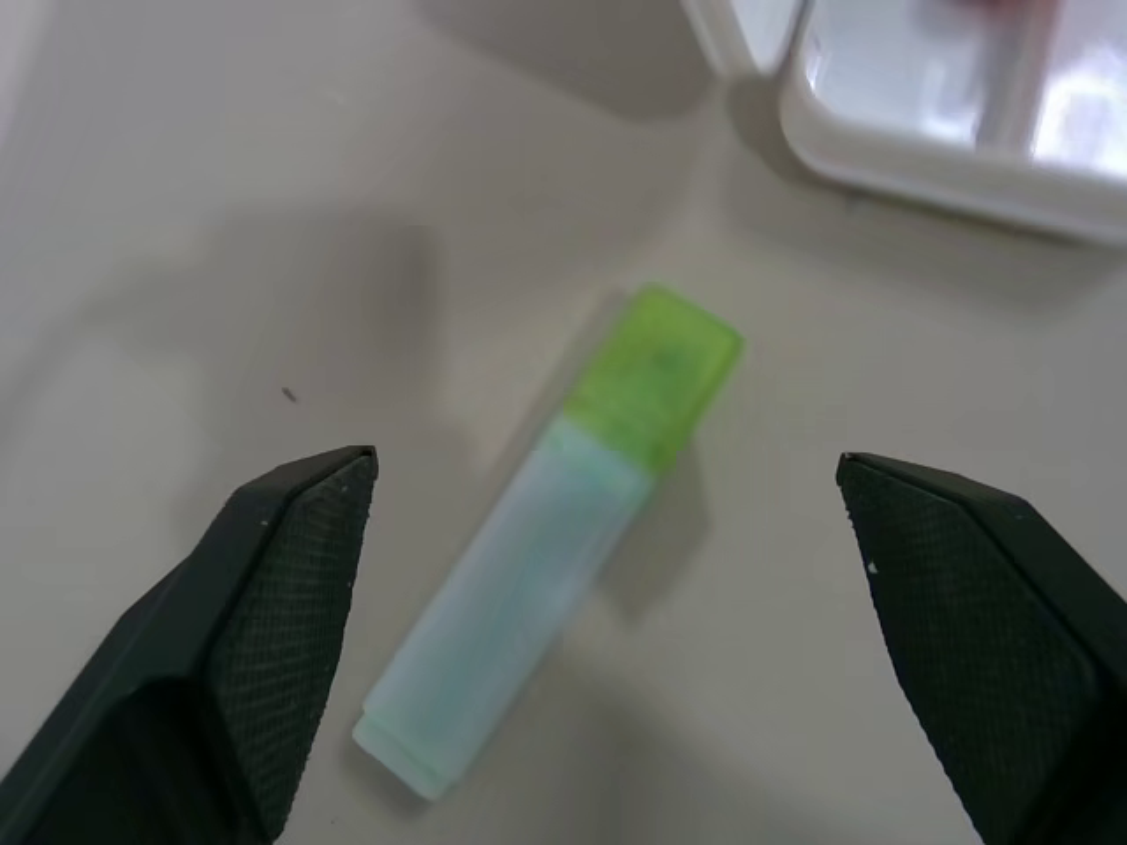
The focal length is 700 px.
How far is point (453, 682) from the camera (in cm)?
13.8
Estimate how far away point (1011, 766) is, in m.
0.065
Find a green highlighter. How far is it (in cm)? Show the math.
Location: (555, 537)
Edge pixels: (392, 772), (699, 310)
Span in the image = sqrt((699 - 392)^2 + (772 - 310)^2) = 555 px
Physical span ≈ 11.1 cm
Depth = focal length * physical span / span in the image = 700 * 11.1 / 555 = 14.0 cm
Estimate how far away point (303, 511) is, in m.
0.075
